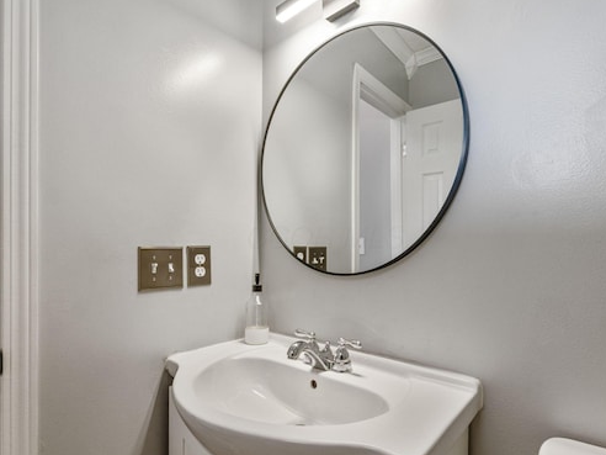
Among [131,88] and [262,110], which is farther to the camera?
[262,110]

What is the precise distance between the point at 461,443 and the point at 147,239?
3.18ft

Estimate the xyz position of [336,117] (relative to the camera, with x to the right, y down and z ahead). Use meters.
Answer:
(0.12, -0.36, 1.10)

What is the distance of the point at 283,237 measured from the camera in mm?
1197

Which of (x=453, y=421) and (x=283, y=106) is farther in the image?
(x=283, y=106)

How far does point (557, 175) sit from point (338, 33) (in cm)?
79

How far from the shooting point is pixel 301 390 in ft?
3.00

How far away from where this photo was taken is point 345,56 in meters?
1.07

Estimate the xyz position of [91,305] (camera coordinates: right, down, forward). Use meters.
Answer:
(-0.55, 0.20, 0.90)

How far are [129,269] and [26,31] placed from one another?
0.61 m

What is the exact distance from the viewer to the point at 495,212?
0.74 m

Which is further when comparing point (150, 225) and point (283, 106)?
point (283, 106)

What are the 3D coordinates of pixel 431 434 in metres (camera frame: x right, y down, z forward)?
(0.23, 0.36, 0.55)

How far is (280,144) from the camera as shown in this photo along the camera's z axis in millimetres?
1240

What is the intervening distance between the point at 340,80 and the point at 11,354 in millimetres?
1144

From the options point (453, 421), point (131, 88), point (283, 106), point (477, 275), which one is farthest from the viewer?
point (283, 106)

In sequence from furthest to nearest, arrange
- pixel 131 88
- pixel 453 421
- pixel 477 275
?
pixel 131 88 > pixel 477 275 > pixel 453 421

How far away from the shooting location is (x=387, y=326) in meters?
0.92

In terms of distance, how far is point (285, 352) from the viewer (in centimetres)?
106

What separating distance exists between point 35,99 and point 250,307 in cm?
83

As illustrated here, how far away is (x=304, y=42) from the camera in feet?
3.92

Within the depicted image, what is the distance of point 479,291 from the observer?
0.76 meters

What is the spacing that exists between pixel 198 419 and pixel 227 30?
48.4 inches
